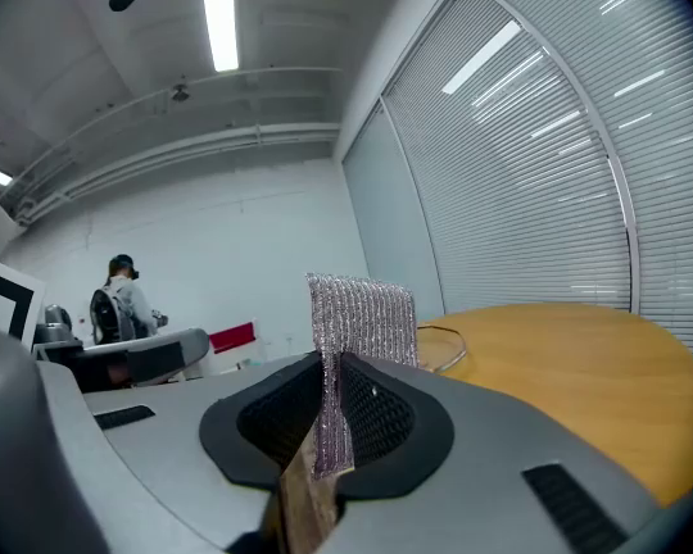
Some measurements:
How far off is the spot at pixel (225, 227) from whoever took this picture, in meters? 2.062
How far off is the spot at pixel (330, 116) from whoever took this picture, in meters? 2.129
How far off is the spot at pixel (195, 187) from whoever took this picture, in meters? 1.936
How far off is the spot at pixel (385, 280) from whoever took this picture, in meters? 1.992
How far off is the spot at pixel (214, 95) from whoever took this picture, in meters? 1.431
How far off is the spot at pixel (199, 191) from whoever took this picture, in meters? 1.955
